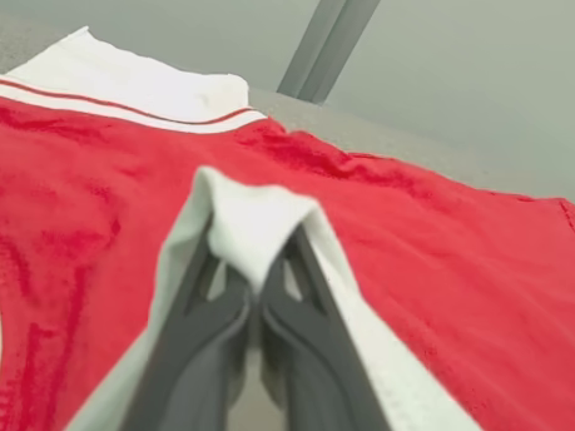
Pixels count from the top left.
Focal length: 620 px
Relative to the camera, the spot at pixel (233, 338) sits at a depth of 0.08 m.
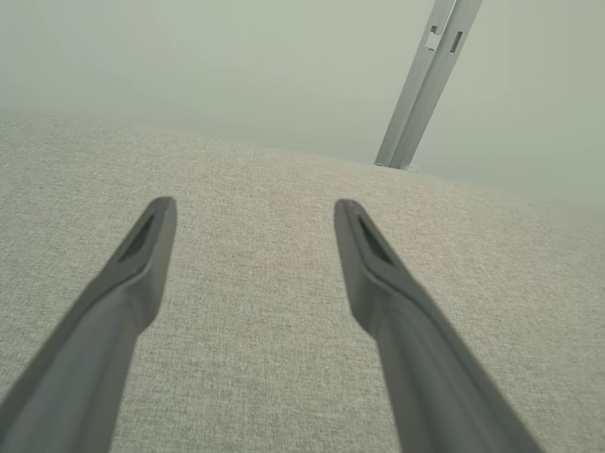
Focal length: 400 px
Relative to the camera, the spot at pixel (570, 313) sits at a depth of 0.33 m.
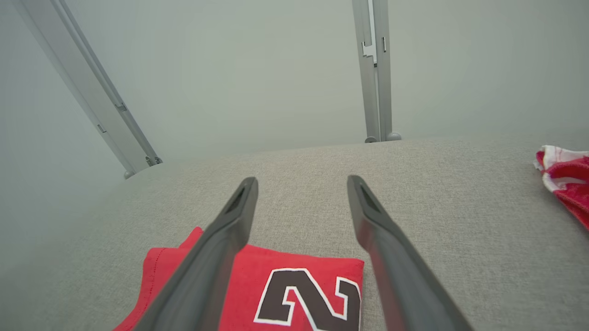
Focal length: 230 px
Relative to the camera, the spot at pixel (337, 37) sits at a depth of 0.58 m.
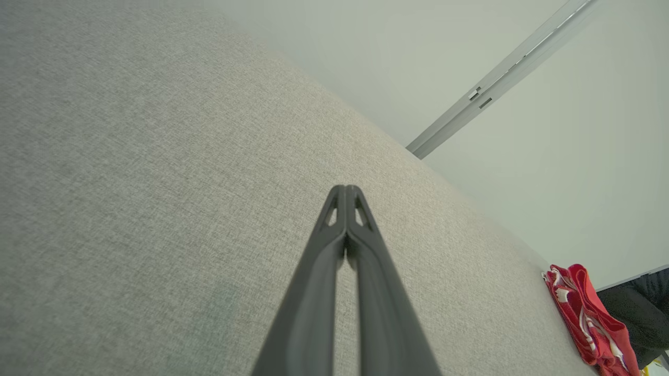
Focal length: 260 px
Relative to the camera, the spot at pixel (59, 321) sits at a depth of 0.10 m.
